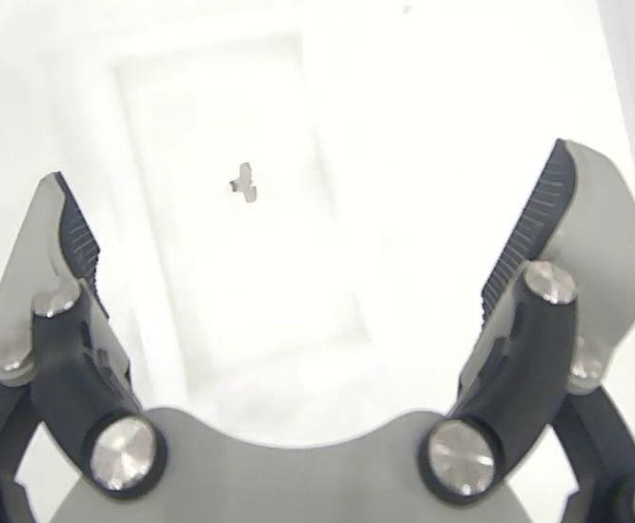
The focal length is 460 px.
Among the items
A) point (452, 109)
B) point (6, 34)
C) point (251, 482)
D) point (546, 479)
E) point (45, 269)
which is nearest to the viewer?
point (251, 482)

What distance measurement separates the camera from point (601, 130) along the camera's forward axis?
386mm

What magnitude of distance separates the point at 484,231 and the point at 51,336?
344 mm

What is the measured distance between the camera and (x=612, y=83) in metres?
0.38

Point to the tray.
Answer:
[255, 293]

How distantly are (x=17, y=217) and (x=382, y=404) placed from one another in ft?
0.94

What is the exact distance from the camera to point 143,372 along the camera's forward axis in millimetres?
319

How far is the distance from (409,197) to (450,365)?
0.13m

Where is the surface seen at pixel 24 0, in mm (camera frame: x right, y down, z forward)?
(-198, -171, 259)

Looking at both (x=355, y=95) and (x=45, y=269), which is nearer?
(x=45, y=269)

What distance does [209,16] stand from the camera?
0.961 ft

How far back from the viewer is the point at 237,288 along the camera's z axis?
1.067 ft

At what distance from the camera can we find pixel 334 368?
1.161 feet

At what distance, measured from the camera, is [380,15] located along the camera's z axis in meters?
0.32

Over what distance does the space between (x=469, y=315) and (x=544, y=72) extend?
205 mm

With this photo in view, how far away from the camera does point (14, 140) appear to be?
275mm

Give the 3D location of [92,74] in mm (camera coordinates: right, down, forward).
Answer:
(-153, -123, 280)

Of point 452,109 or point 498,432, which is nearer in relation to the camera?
point 498,432
